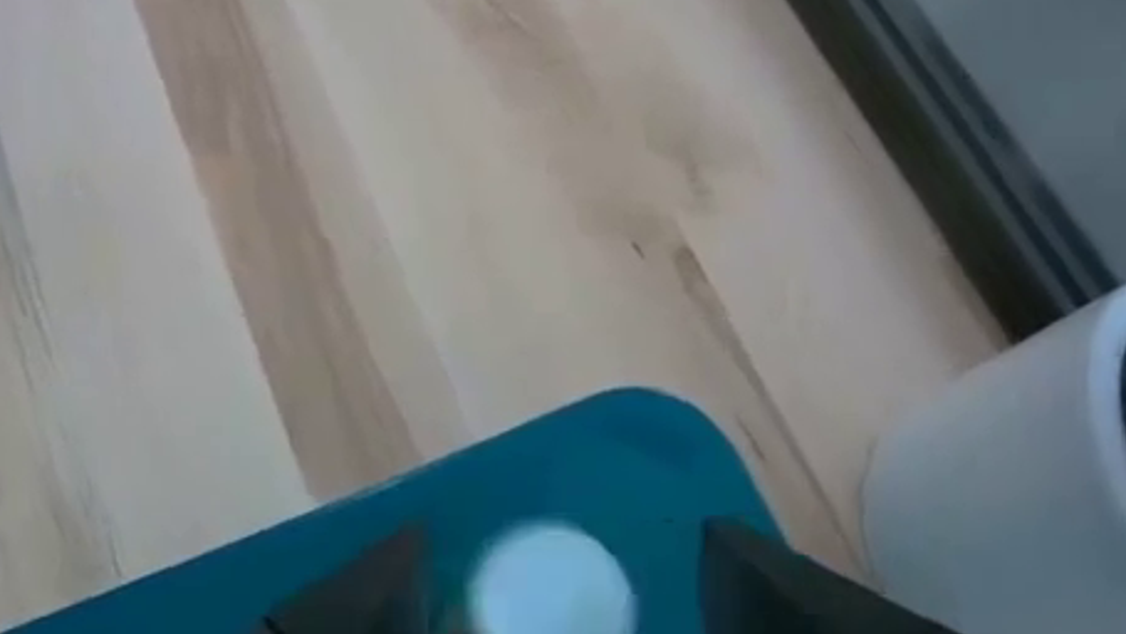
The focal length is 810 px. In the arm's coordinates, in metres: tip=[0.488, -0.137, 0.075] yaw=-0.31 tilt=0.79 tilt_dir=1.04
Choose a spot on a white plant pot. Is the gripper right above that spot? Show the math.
White plant pot: pixel (1023, 546)
Spot straight below the gripper: (531, 579)
Error right in the image ≈ 0.115 m
Error up in the image ≈ 0.016 m
Image right, in the arm's axes = (cos(yaw), sin(yaw)) = (cos(-0.31), sin(-0.31)) = (0.952, -0.305)
Image up, in the arm's axes = (-sin(yaw), cos(yaw)) = (0.305, 0.952)
Move = error right * image right + error up * image up = 0.115 * (0.952, -0.305) + 0.016 * (0.305, 0.952) = (0.114, -0.020) m
Target = tip + move = (0.488, -0.137) + (0.114, -0.020) = (0.602, -0.157) m
Length of the move = sqrt(0.114^2 + (-0.020)^2) = 0.116 m
Lined up (within 0.02 m)? 0.116 >= 0.02, so no
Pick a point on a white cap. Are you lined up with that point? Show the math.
White cap: pixel (550, 603)
Spot straight below the gripper: (531, 579)
Error right in the image ≈ 0.003 m
Error up in the image ≈ -0.003 m
Image right, in the arm's axes = (cos(yaw), sin(yaw)) = (cos(-0.31), sin(-0.31)) = (0.952, -0.305)
Image up, in the arm's axes = (-sin(yaw), cos(yaw)) = (0.305, 0.952)
Move = error right * image right + error up * image up = 0.003 * (0.952, -0.305) + (-0.003) * (0.305, 0.952) = (0.002, -0.004) m
Target = tip + move = (0.488, -0.137) + (0.002, -0.004) = (0.490, -0.141) m
Length of the move = sqrt(0.002^2 + (-0.004)^2) = 0.004 m
Lined up (within 0.02 m)? 0.004 < 0.02, so yes
